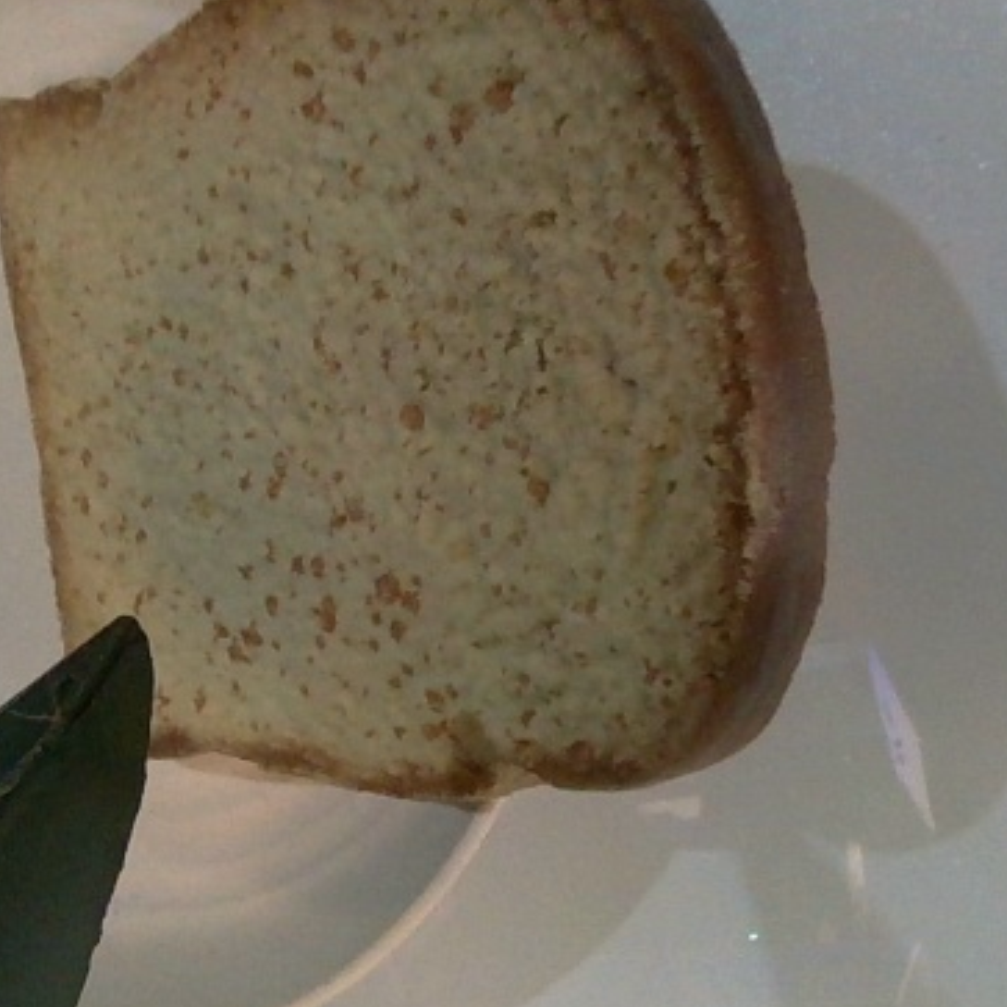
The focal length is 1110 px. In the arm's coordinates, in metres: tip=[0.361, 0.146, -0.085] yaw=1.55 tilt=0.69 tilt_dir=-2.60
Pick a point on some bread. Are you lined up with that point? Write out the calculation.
Bread: pixel (423, 356)
Going straight down, the gripper lands at: (643, 644)
Error right in the picture ≈ -0.030 m
Error up in the picture ≈ 0.030 m
Picture right, in the arm's axes = (cos(yaw), sin(yaw)) = (cos(1.55), sin(1.55)) = (0.021, 1.000)
Picture up, in the arm's axes = (-sin(yaw), cos(yaw)) = (-1.000, 0.021)
Move = error right · picture right + error up · picture up = -0.030 · (0.021, 1.000) + 0.030 · (-1.000, 0.021) = (-0.031, -0.029) m
Goal = tip + move = (0.361, 0.146) + (-0.031, -0.029) = (0.330, 0.117) m
Distance to move = √((-0.031)² + (-0.029)²) = 0.042 m
Lined up (within 0.02 m)? 0.042 ≥ 0.02, so no
